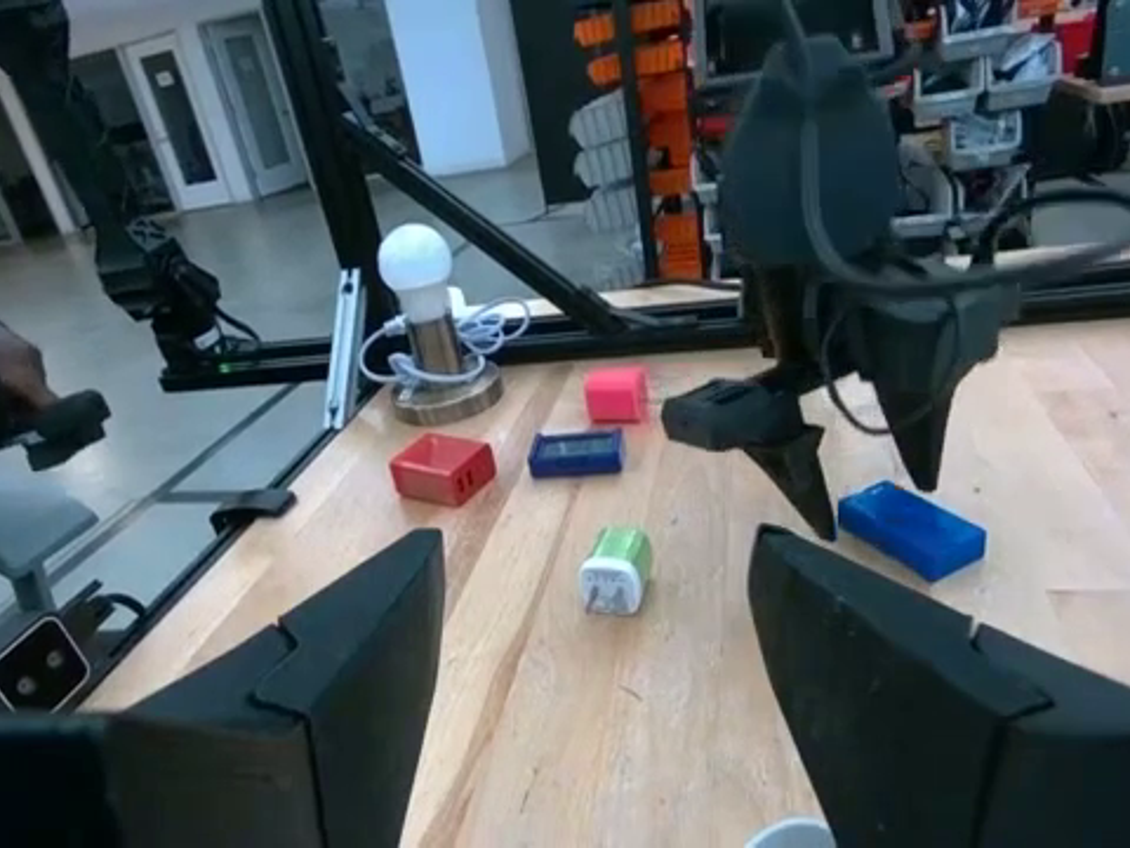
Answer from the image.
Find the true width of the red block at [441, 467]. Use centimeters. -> 6.8 centimetres
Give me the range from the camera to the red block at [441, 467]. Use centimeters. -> 50.0 centimetres
